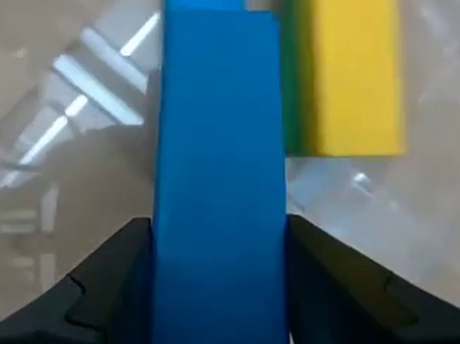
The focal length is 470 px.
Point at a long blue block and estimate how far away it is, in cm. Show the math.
Pixel: (220, 181)
Edges: (156, 205), (286, 208)
Span in the image = √((286 - 156)² + (208 - 205)²) = 130 px
Real span ≈ 2.7 cm
Depth = focal length × real span / span in the image = 470 × 2.7 / 130 = 9.8 cm
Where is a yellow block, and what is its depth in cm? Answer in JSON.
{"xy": [348, 24], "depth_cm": 13.7}
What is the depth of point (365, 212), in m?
0.168
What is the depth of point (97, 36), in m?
0.159
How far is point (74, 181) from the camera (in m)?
0.157
